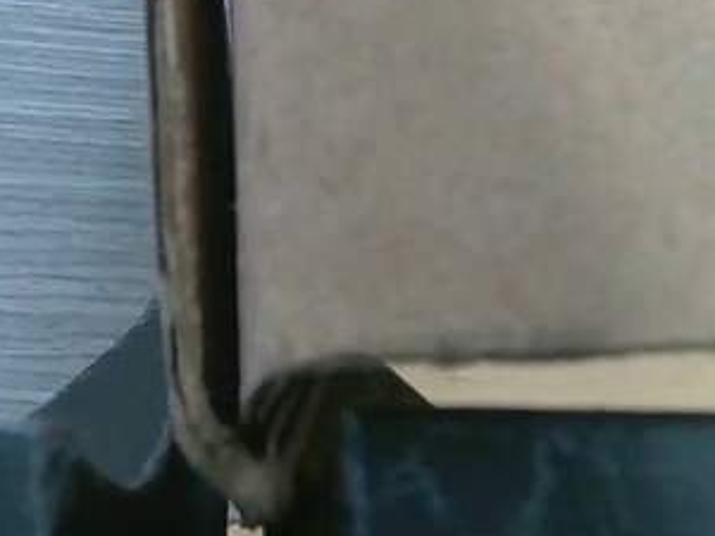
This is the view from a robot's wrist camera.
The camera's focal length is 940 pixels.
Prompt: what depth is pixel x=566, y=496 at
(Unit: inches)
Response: 1.4 inches.

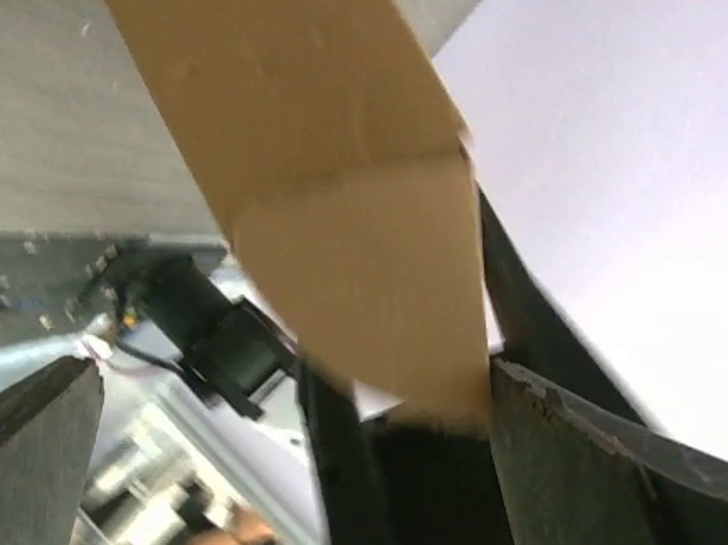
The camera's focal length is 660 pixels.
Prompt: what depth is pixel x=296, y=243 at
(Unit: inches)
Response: 5.0 inches.

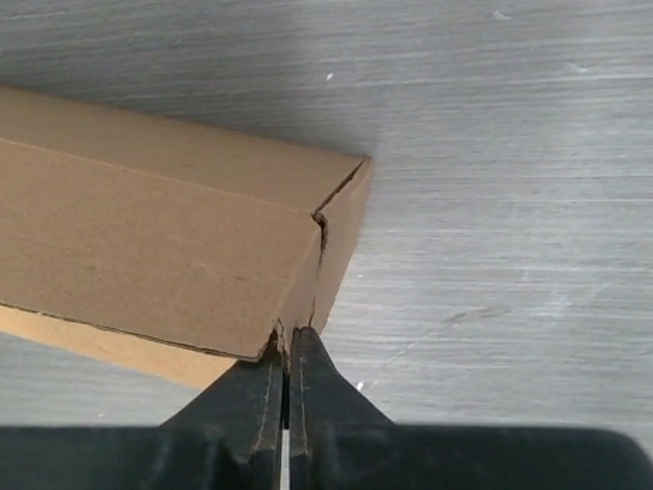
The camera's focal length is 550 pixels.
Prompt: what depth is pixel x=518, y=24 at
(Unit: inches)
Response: 11.8 inches.

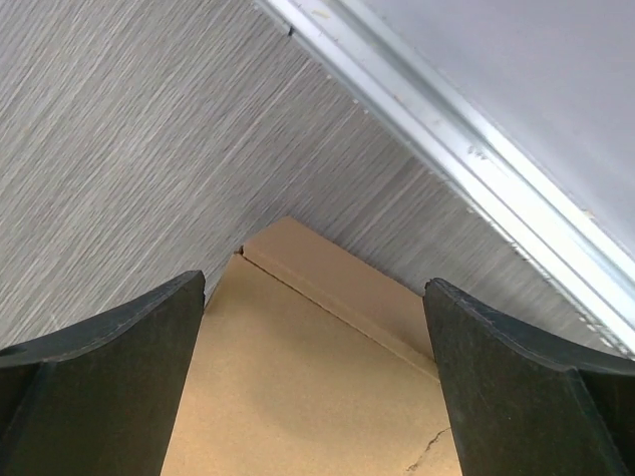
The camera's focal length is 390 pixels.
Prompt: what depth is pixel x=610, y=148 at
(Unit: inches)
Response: 8.3 inches.

